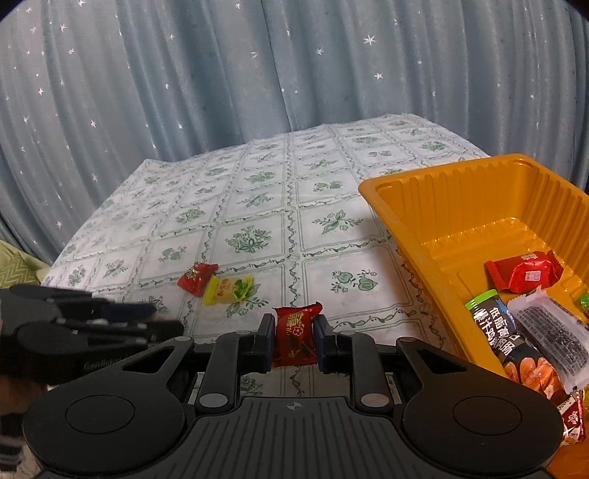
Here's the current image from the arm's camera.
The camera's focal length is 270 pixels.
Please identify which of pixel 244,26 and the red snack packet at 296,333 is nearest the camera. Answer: Pretty sure it's the red snack packet at 296,333.
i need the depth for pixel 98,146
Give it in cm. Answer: It's roughly 67.1cm from the lens.
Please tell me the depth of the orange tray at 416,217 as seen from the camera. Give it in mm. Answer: The camera is 232mm from the orange tray at 416,217.
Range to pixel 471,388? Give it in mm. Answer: Roughly 54mm.
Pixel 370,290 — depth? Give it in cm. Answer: It's roughly 21.7cm from the lens.
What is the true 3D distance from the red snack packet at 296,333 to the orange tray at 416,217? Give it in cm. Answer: 16.7cm or so.
